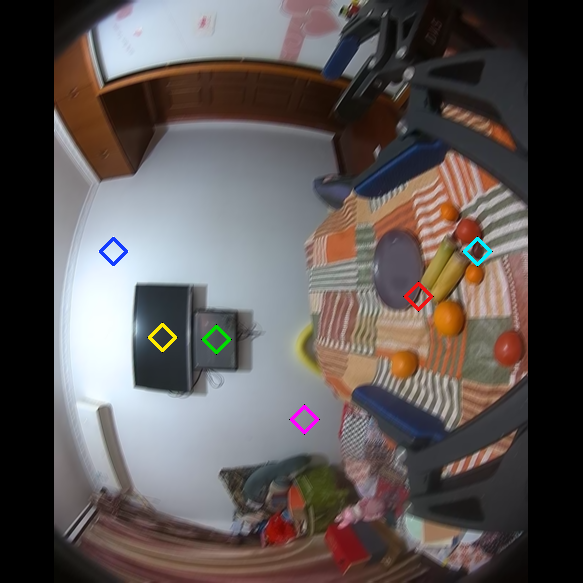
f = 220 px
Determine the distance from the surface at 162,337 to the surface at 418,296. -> Approximately 5 feet.
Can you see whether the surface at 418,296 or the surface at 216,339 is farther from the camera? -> The surface at 216,339.
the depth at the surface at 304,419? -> Approximately 5 feet.
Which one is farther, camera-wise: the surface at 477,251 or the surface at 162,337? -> The surface at 162,337.
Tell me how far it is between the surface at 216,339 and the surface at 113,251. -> Approximately 4 feet.
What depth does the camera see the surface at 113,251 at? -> Approximately 4 feet.
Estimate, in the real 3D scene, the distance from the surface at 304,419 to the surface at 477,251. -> Approximately 5 feet.
